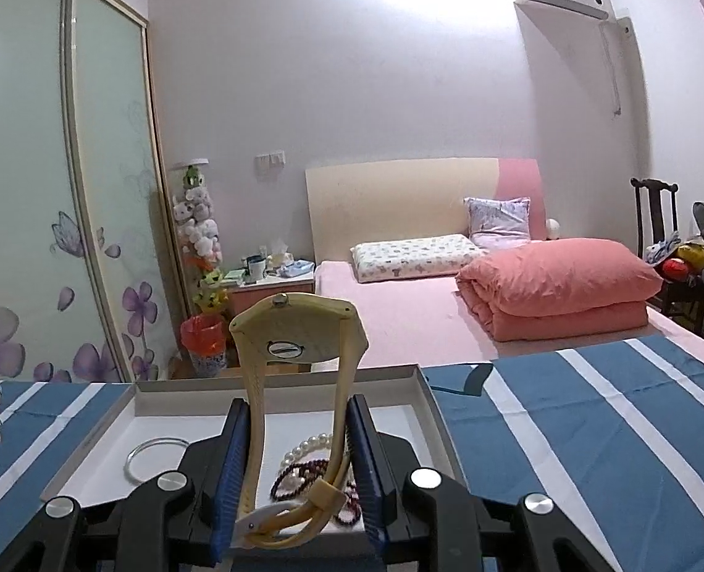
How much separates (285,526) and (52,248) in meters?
1.510

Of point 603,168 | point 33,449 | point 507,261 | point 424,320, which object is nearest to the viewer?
point 33,449

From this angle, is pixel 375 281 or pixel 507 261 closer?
pixel 507 261

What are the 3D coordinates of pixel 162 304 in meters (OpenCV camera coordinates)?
(-1.080, 0.098, 1.990)

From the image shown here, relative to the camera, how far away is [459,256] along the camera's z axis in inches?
71.88

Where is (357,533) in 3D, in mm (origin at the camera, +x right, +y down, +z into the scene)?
(8, 145, 191)

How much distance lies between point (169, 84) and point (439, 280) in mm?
1979

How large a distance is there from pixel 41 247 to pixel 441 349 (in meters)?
1.441

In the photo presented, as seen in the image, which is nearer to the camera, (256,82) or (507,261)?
(507,261)

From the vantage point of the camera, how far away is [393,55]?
2.016 m

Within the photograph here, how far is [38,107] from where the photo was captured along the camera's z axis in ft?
3.203

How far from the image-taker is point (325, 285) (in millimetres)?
1866

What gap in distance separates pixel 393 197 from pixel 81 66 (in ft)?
5.943

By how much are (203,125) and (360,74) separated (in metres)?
0.996

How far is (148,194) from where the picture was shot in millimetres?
1934

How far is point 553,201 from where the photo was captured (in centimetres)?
228.1

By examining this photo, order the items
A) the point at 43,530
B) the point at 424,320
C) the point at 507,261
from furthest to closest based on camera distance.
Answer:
the point at 424,320, the point at 507,261, the point at 43,530

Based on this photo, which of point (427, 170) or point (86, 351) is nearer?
point (86, 351)

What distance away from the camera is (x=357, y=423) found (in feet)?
0.326

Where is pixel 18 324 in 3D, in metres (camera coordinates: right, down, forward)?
(-1.077, 0.108, 0.887)

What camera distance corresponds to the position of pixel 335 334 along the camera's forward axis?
126 millimetres

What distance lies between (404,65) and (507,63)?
0.715m

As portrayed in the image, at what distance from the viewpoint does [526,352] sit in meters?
1.081
